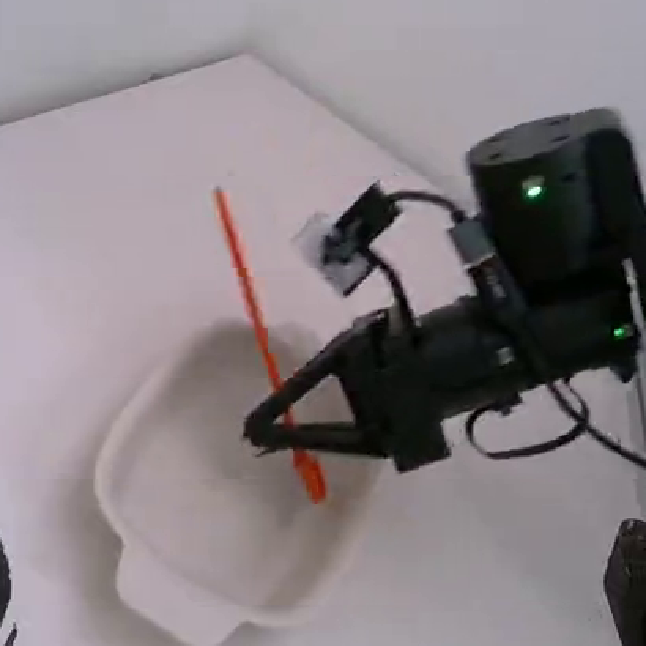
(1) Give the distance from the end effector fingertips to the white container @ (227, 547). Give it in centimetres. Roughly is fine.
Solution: 27 cm
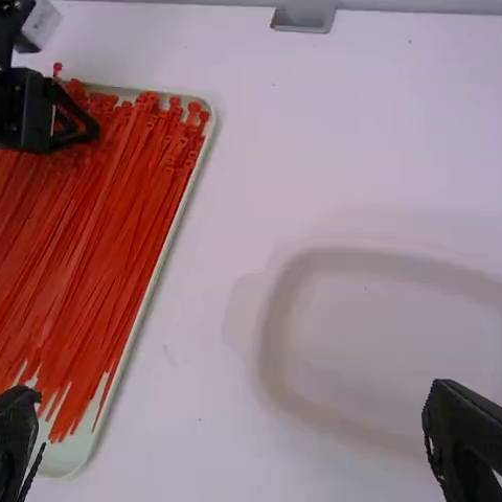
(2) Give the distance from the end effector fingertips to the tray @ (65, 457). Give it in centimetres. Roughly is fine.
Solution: 32 cm
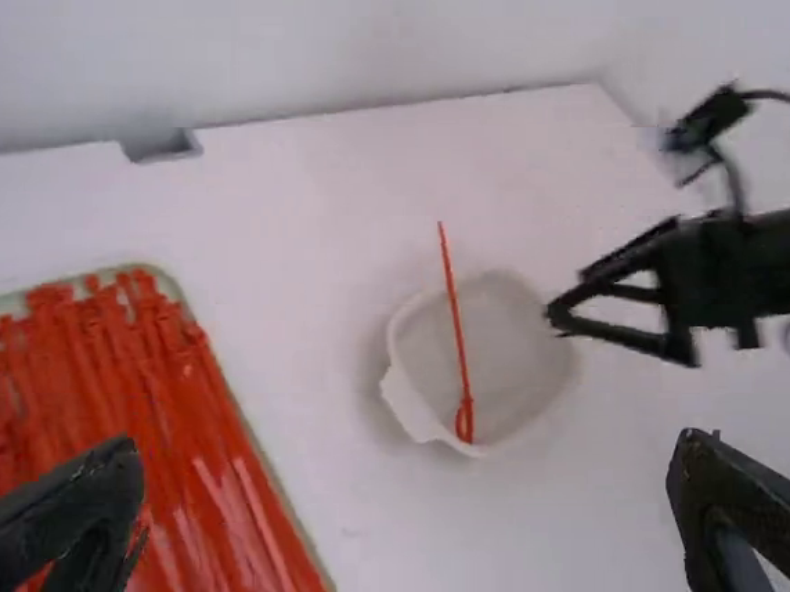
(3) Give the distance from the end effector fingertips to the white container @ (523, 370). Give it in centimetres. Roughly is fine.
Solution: 44 cm
